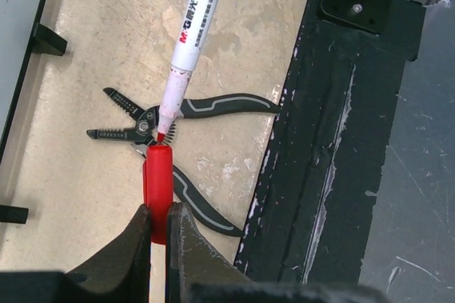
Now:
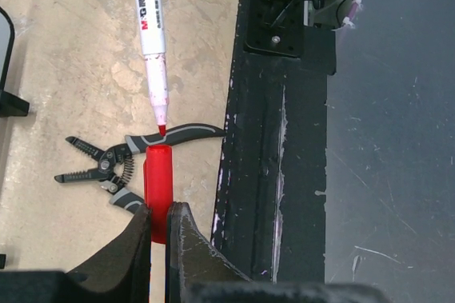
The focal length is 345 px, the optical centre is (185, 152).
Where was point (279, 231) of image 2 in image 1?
[319, 228]
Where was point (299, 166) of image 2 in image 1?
[354, 161]
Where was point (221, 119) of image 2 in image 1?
[277, 93]
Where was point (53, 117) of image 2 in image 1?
[91, 61]
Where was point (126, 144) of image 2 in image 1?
hidden
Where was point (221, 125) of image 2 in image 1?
[276, 101]
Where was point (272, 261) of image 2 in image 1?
[306, 258]
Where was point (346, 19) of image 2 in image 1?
out of view
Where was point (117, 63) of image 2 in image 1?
[170, 8]
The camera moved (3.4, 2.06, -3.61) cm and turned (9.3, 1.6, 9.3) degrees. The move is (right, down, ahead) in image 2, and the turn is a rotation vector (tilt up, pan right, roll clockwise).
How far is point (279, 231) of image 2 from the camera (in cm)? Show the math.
Same point in image 1: (319, 228)
Lens distortion: small
Corrected for the turn = (319, 228) rotated by (-9.3, -1.6, -9.3) degrees = (329, 265)
Parallax in x = 329 - 279 = 50 px
Pixels from centre = 329 - 185 = 144 px
Depth = (focal length * move right - pixels from centre * move ahead) / parallax = (345 * 3.4 - 144 * (-3.61)) / 50 = (1173 - (-519.84)) / 50 = 1692.84 / 50 = 33.9 cm
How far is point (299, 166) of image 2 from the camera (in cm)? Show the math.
Same point in image 1: (354, 161)
Lens distortion: small
Corrected for the turn = (354, 161) rotated by (-9.3, -1.6, -9.3) degrees = (348, 190)
Parallax in x = 348 - 299 = 49 px
Pixels from centre = 348 - 185 = 163 px
Depth = (focal length * move right - pixels from centre * move ahead) / parallax = (345 * 3.4 - 163 * (-3.61)) / 49 = (1173 - (-588.43)) / 49 = 1761.43 / 49 = 35.9 cm
